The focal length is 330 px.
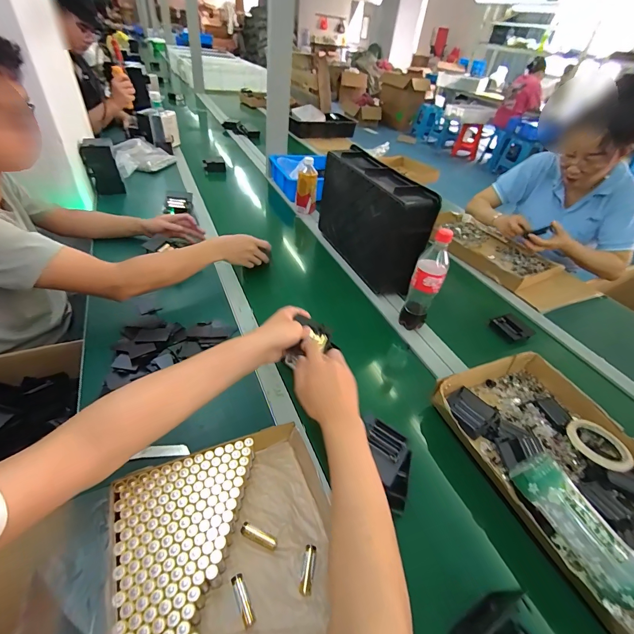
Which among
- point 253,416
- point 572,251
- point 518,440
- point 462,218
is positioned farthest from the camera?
point 462,218

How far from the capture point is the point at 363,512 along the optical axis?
35.9cm

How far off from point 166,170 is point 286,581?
154.0 cm

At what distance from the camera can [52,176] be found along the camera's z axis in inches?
34.87

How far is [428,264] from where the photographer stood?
73.0cm

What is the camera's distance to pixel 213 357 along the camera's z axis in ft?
1.590

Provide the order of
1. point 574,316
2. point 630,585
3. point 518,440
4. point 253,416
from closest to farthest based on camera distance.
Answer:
point 630,585, point 518,440, point 253,416, point 574,316

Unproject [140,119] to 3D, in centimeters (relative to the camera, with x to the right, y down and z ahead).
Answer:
(-81.2, -90.9, 153.9)

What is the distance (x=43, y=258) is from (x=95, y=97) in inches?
66.08

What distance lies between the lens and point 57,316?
82.3cm

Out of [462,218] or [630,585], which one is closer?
[630,585]

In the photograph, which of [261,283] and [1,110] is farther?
[261,283]

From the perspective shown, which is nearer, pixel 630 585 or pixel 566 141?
pixel 630 585

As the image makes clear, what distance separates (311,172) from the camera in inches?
45.65

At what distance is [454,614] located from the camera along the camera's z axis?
0.419 m

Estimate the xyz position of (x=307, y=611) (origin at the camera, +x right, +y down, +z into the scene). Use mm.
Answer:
(-12, 341, 388)

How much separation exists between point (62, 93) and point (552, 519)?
1.557 m

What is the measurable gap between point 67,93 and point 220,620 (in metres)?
1.423

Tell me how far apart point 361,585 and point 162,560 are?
22.9cm

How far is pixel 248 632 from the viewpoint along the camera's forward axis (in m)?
0.372

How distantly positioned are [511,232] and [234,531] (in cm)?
116.9

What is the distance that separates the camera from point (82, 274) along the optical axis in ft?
2.072

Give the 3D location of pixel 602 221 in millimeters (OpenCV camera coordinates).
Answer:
(967, -324, 1132)
